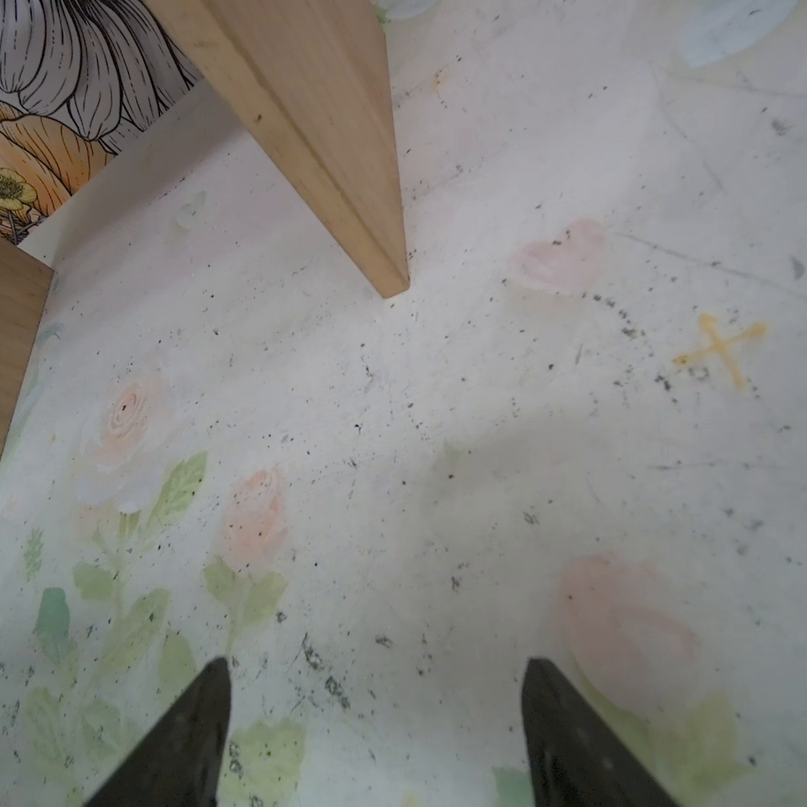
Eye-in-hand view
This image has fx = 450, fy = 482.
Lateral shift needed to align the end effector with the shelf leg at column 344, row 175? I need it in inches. left: 0.4
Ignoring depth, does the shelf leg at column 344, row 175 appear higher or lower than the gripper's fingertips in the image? higher
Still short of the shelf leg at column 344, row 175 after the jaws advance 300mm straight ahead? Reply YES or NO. NO
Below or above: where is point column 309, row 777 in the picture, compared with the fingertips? below
